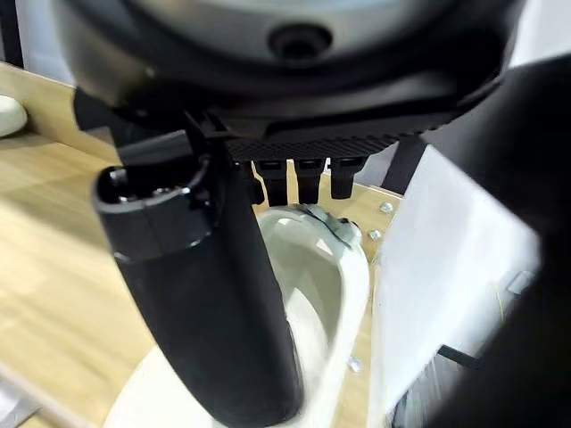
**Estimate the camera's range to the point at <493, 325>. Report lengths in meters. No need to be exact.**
Along the camera's viewing axis, the point at <493, 325> is 0.16 meters out.

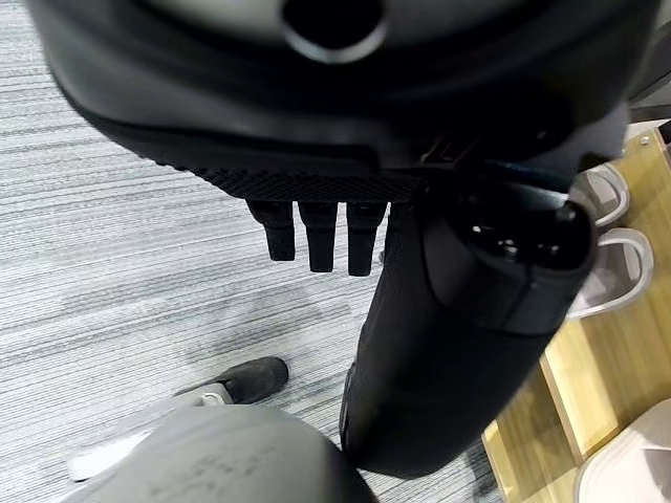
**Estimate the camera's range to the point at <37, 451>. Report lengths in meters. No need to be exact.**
Along the camera's viewing axis, the point at <37, 451> is 0.43 meters out.

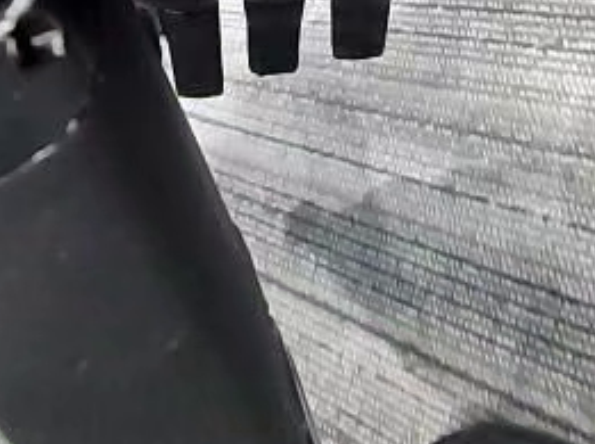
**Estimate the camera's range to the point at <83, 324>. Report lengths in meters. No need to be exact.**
Along the camera's viewing axis, the point at <83, 324> is 0.07 meters out.

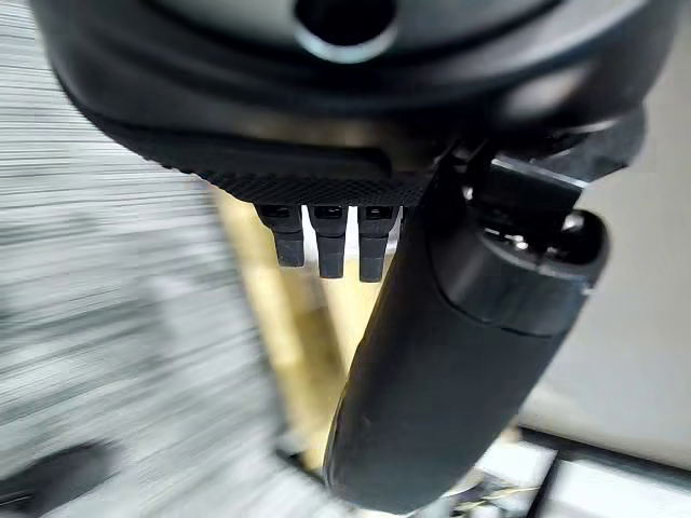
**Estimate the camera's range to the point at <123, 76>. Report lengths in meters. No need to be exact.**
Along the camera's viewing axis, the point at <123, 76> is 0.04 meters out.

